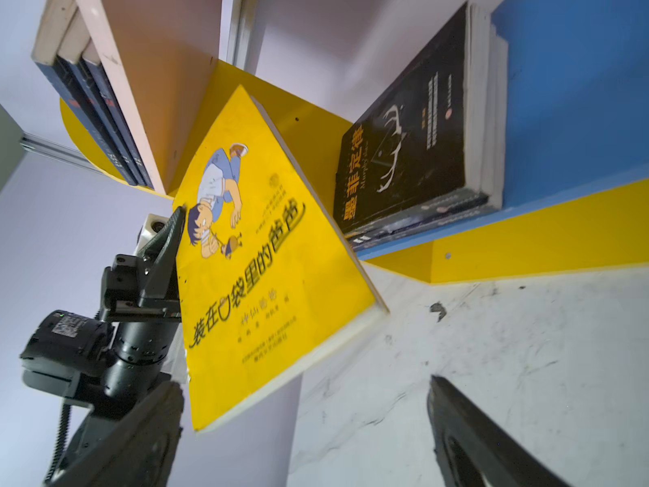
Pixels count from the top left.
Operator: How far away does the spot at pixel <601, 427> sit from the point where this was shot?
Robot: 24.2 cm.
Operator: quick q: the spot at pixel <171, 149> under 50 cm from the cam?
Robot: Yes.
Operator: Which is closer to the camera if you compare the spot at pixel <548, 268> and the spot at pixel <575, 445>?
Robot: The spot at pixel <575, 445>.
Operator: What depth does the camera see the spot at pixel <403, 156> at?
Robot: 26.6 cm.
Operator: Quick one: depth of the spot at pixel <323, 324>?
Robot: 14.6 cm.
Operator: In this picture, how far from the camera is the spot at pixel <271, 91>?
Robot: 38.4 cm.
Operator: Roughly how far is the spot at pixel <271, 91> from the spot at pixel <403, 156> in the actual scene?
Robot: 23.1 cm.
Operator: Could you work out the distance between the spot at pixel <575, 445> and the spot at pixel <323, 324>?
Robot: 26.3 cm.
